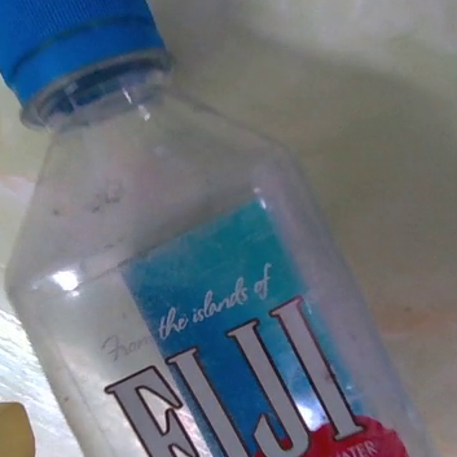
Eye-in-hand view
Q1. If a gradient fades the image to black at its top edge, which of the Fiji bottle at (183, 294) or the blue cap at (62, 11) would be dimmed more?
A1. the blue cap

Q2. Suppose the blue cap at (62, 11) gets towed away from the Fiji bottle at (183, 294). Which side of the blue cap at (62, 11) is at the back, right or left?
A2. right

Q3. A puck slides from the blue cap at (62, 11) horizontally toward the left border of the image. Will it go over the image's central vertical line?
A3. no

